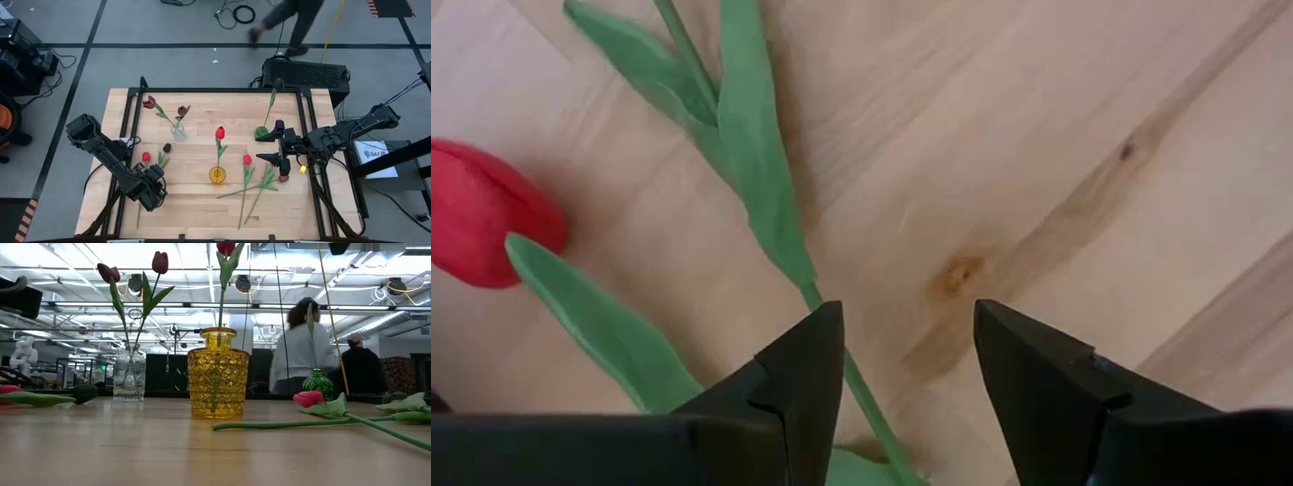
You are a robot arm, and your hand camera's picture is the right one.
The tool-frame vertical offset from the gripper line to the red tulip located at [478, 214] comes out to 2.2 centimetres up.
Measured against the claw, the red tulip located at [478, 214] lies left.
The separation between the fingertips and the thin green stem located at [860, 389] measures 3.7 centimetres.
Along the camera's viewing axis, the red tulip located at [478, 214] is 12.4 centimetres out.
